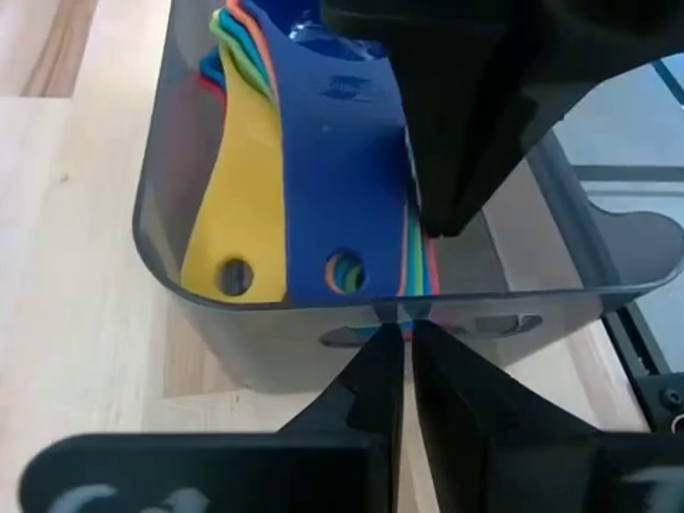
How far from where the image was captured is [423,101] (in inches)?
3.94

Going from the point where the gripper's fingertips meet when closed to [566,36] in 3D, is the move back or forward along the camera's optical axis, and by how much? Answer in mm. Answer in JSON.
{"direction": "back", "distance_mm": 26}

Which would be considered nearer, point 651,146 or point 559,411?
point 559,411

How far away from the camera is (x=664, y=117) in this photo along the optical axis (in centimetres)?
179.3

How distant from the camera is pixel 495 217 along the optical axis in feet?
0.717

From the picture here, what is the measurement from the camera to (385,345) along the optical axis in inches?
3.49

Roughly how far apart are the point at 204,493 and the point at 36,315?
165 mm

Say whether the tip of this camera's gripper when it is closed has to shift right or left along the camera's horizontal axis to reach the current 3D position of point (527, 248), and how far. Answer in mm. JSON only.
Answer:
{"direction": "right", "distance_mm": 71}

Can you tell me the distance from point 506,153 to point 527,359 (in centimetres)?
10.2

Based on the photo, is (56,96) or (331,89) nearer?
(331,89)

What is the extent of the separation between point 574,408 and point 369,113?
134mm

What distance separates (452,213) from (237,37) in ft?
0.270

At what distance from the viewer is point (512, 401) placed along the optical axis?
6.5 cm

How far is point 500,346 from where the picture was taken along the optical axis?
0.470 ft

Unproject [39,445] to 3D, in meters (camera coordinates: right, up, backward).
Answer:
(-0.094, -0.059, -0.146)

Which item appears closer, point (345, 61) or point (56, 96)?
point (345, 61)

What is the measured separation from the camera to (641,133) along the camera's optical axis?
1706 mm

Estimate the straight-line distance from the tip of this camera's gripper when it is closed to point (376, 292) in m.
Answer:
0.014

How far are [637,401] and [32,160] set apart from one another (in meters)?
0.274

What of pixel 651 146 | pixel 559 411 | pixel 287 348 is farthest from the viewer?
pixel 651 146

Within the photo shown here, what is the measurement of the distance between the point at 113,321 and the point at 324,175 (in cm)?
10.4

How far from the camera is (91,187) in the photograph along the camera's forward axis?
0.203 m

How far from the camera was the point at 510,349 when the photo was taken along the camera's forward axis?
0.494 ft

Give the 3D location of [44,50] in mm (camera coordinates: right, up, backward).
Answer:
(-156, 108, -249)

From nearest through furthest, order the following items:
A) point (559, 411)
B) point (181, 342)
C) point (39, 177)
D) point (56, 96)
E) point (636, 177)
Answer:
1. point (559, 411)
2. point (181, 342)
3. point (39, 177)
4. point (56, 96)
5. point (636, 177)

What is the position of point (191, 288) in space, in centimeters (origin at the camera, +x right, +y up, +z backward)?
(-3.8, -0.8, -11.9)

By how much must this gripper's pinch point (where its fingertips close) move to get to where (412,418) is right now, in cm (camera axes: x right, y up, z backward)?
(1.0, -3.7, -5.4)
